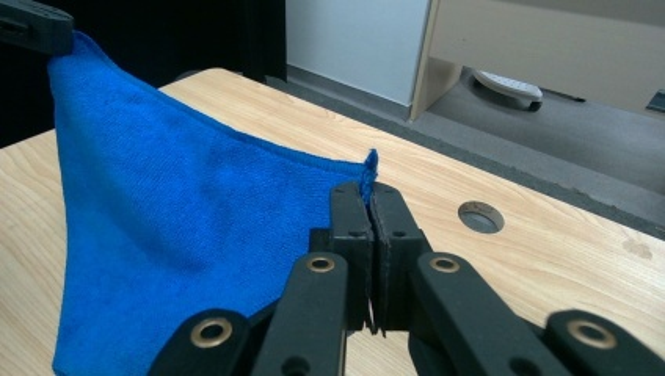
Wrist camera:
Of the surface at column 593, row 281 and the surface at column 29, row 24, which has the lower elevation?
The surface at column 593, row 281 is lower.
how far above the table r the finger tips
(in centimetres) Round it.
I'd estimate 19 cm.
